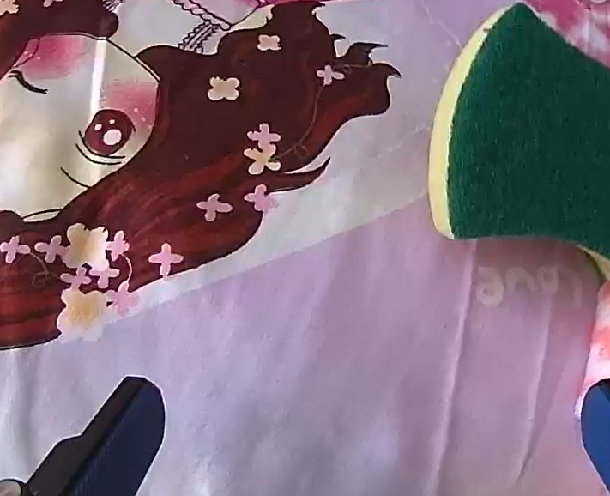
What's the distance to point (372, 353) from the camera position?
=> Point (372, 353) lies at roughly 166 mm from the camera.
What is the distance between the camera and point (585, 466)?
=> The distance between the lens and point (585, 466) is 164 mm.
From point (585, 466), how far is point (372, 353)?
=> The distance from point (585, 466) to point (372, 353) is 94 mm.
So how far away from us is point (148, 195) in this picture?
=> Looking through the camera, point (148, 195) is about 172 mm away.
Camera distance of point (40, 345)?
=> The camera is separated from point (40, 345) by 148 mm.
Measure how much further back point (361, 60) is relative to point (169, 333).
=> Behind point (169, 333), at a greater camera distance, sits point (361, 60), by 57 mm.
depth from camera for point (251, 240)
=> The distance between the lens and point (251, 240) is 173 mm.
